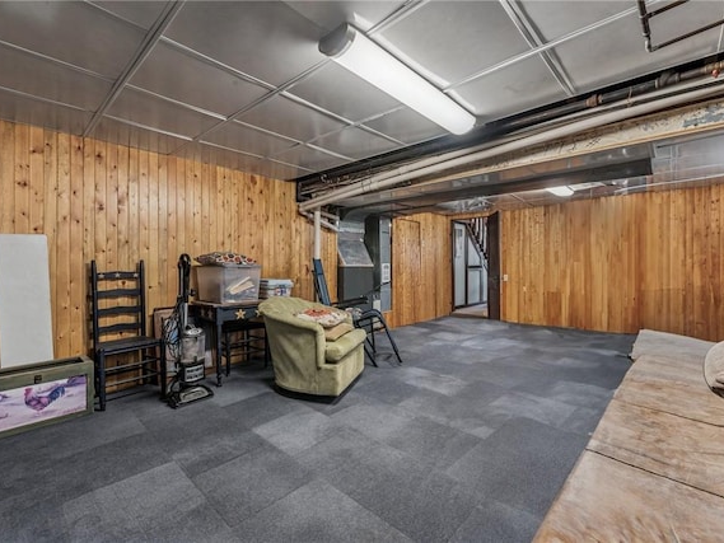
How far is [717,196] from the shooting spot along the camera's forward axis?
5103 mm

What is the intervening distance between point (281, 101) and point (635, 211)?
604cm

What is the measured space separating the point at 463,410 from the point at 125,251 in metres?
3.49

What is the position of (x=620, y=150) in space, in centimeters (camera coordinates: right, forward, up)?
(195, 263, 91)

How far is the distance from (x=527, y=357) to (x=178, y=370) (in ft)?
13.1

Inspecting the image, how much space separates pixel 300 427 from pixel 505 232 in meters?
6.05

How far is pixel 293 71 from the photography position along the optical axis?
6.87ft

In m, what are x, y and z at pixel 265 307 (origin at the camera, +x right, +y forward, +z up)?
(-0.93, 3.31, -0.34)

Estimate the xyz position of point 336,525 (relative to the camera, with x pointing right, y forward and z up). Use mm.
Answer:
(-119, 1600, -1176)

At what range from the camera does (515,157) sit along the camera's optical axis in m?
3.01

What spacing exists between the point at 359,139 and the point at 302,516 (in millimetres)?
2853

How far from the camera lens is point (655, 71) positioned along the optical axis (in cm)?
212

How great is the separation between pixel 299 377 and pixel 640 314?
5.77 meters

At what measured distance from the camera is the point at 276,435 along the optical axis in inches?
95.9

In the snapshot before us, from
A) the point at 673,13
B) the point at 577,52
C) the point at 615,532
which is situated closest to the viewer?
the point at 615,532

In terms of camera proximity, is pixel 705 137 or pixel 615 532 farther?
pixel 705 137

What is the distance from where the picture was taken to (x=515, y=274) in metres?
7.06

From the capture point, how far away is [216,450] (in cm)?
224

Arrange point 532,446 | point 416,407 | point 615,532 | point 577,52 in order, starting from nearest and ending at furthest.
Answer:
point 615,532 → point 577,52 → point 532,446 → point 416,407

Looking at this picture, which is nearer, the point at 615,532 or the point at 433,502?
the point at 615,532

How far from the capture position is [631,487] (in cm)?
86

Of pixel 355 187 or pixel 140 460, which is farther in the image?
pixel 355 187

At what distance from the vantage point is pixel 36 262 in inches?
113
